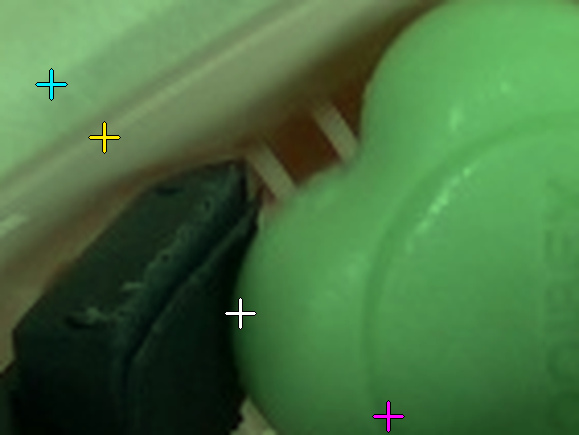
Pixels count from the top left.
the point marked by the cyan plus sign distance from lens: 13.7cm
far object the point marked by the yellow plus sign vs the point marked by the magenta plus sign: The point marked by the yellow plus sign
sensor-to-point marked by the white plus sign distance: 8.0cm
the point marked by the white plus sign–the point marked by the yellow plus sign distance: 3.5cm
